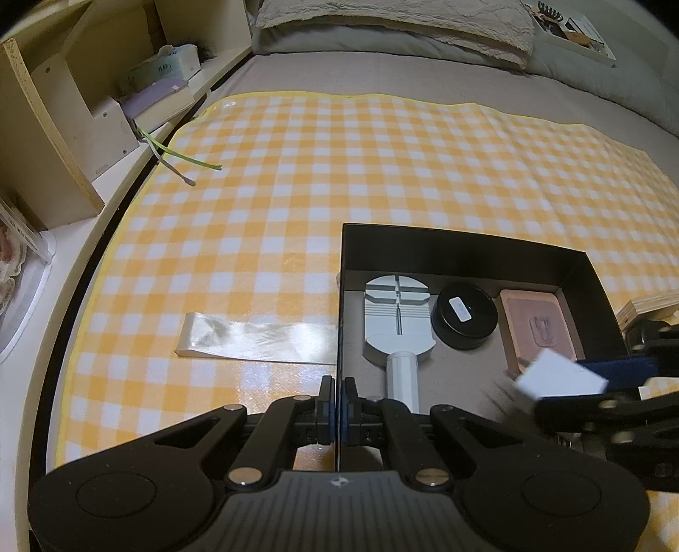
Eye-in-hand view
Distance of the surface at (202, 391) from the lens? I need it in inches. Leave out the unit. 7.9
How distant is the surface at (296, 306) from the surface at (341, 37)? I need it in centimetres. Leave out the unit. 76.1
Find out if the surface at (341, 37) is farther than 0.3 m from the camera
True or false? true
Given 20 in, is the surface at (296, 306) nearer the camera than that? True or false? true
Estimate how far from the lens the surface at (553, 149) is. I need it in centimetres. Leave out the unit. 38.5
